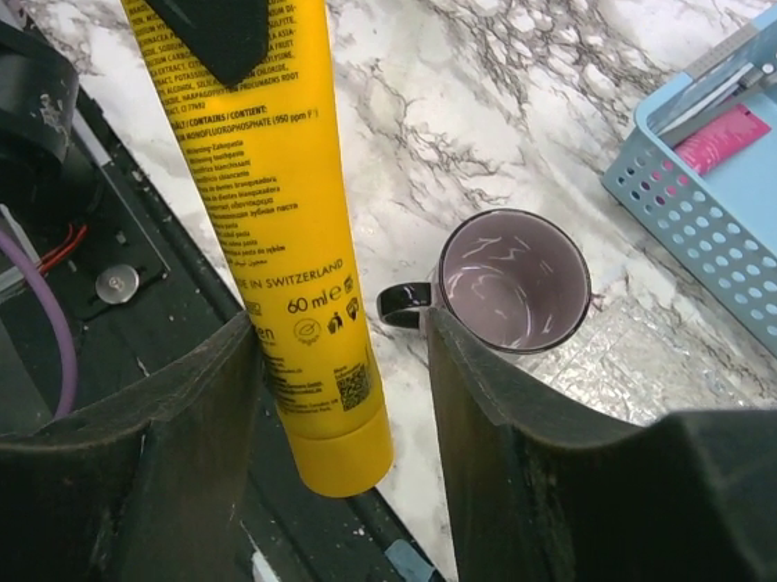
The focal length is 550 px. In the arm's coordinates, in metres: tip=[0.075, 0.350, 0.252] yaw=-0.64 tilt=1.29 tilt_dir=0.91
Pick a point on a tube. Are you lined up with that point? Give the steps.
Tube: pixel (259, 142)
Where the gripper would land, going straight down: (348, 324)
Error right in the image ≈ -0.018 m
Error up in the image ≈ 0.023 m
Image right, in the arm's axes = (cos(yaw), sin(yaw)) = (cos(-0.64), sin(-0.64)) = (0.802, -0.597)
Image up, in the arm's axes = (-sin(yaw), cos(yaw)) = (0.597, 0.802)
Move = error right × image right + error up × image up = -0.018 × (0.802, -0.597) + 0.023 × (0.597, 0.802) = (-0.001, 0.029) m
Goal = tip + move = (0.075, 0.350) + (-0.001, 0.029) = (0.074, 0.379) m
Length of the move = √((-0.001)² + 0.029²) = 0.029 m
Lined up (within 0.02 m)? 0.029 ≥ 0.02, so no
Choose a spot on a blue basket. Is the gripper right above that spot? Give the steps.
Blue basket: pixel (733, 225)
Where the gripper would land, going straight down: (348, 324)
Error right in the image ≈ 0.251 m
Error up in the image ≈ 0.115 m
Image right, in the arm's axes = (cos(yaw), sin(yaw)) = (cos(-0.64), sin(-0.64)) = (0.802, -0.597)
Image up, in the arm's axes = (-sin(yaw), cos(yaw)) = (0.597, 0.802)
Move = error right × image right + error up × image up = 0.251 × (0.802, -0.597) + 0.115 × (0.597, 0.802) = (0.270, -0.058) m
Goal = tip + move = (0.075, 0.350) + (0.270, -0.058) = (0.345, 0.292) m
Length of the move = √(0.270² + (-0.058)²) = 0.276 m
Lined up (within 0.02 m)? 0.276 ≥ 0.02, so no
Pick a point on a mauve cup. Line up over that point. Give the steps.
Mauve cup: pixel (511, 276)
Where the gripper would land, going straight down: (348, 324)
Error right in the image ≈ 0.116 m
Error up in the image ≈ 0.099 m
Image right, in the arm's axes = (cos(yaw), sin(yaw)) = (cos(-0.64), sin(-0.64)) = (0.802, -0.597)
Image up, in the arm's axes = (-sin(yaw), cos(yaw)) = (0.597, 0.802)
Move = error right × image right + error up × image up = 0.116 × (0.802, -0.597) + 0.099 × (0.597, 0.802) = (0.152, 0.010) m
Goal = tip + move = (0.075, 0.350) + (0.152, 0.010) = (0.227, 0.360) m
Length of the move = √(0.152² + 0.010²) = 0.152 m
Lined up already (within 0.02 m)? 0.152 ≥ 0.02, so no
